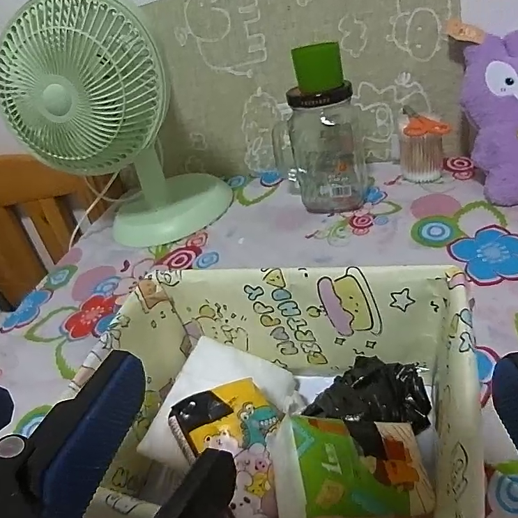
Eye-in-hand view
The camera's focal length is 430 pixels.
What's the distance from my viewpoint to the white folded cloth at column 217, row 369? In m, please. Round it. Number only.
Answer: 0.24
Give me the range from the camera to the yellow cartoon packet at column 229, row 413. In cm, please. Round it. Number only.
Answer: 20
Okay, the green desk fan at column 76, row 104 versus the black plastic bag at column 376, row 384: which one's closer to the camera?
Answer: black plastic bag
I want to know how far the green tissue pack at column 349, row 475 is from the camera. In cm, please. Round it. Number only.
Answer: 16
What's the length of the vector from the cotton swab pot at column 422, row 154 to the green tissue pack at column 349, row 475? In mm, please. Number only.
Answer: 410
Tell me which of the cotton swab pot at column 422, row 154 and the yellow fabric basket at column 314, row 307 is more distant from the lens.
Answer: cotton swab pot
